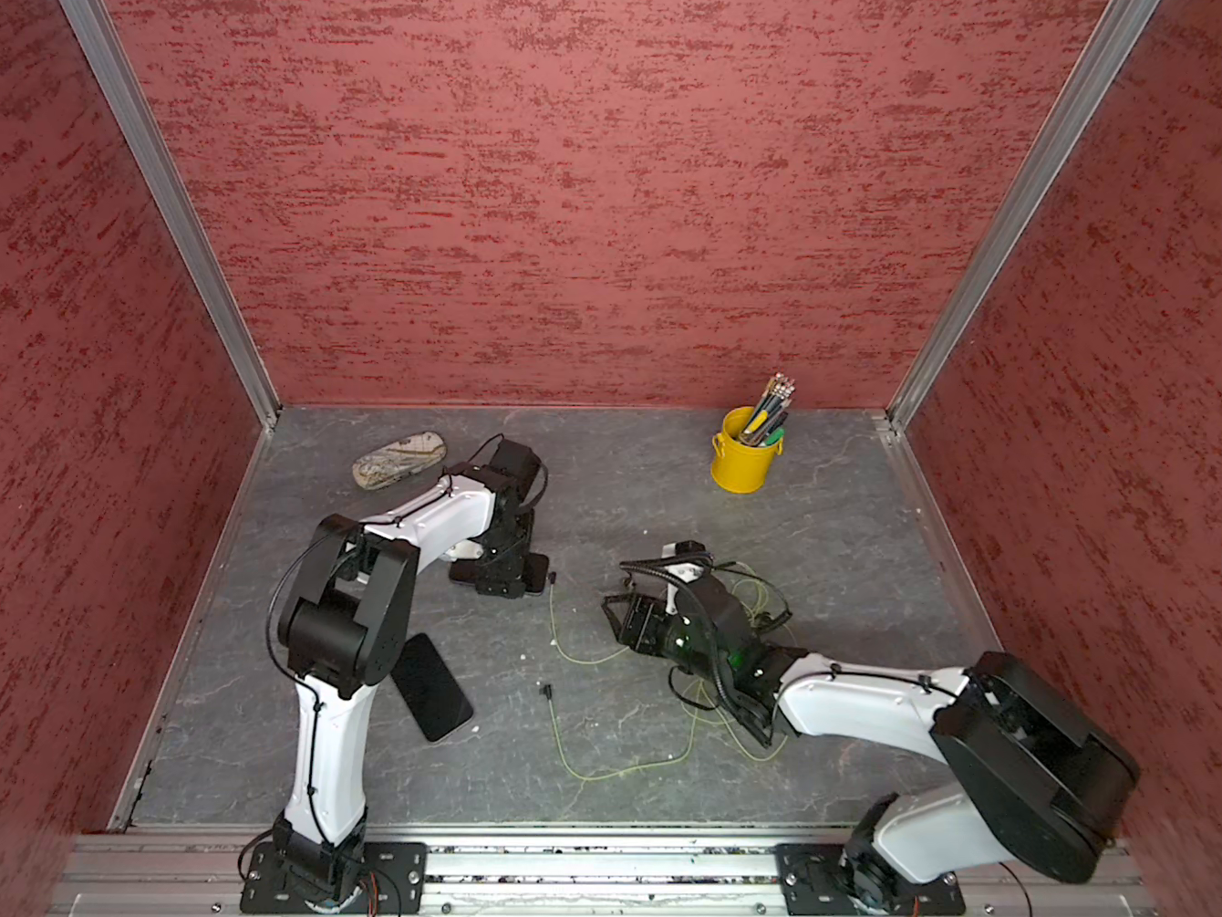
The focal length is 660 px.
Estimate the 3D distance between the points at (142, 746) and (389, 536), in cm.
61.1
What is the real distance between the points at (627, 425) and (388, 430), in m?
0.442
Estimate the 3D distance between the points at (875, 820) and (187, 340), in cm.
109.3
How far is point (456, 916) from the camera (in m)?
0.737
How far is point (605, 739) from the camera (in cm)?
86.4
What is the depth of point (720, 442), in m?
1.071
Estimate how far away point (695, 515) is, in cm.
109.3
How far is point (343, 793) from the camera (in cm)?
63.6
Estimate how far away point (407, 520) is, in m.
0.618
